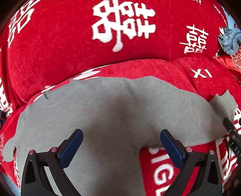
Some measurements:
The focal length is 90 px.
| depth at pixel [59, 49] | 19.1 cm. |
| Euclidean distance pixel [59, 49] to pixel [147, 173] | 34.8 cm. |
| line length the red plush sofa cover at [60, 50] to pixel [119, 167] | 31.1 cm. |
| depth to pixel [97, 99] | 19.3 cm. |
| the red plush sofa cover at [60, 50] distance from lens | 19.2 cm. |
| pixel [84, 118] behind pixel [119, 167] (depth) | 5.8 cm. |
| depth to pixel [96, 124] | 16.0 cm. |
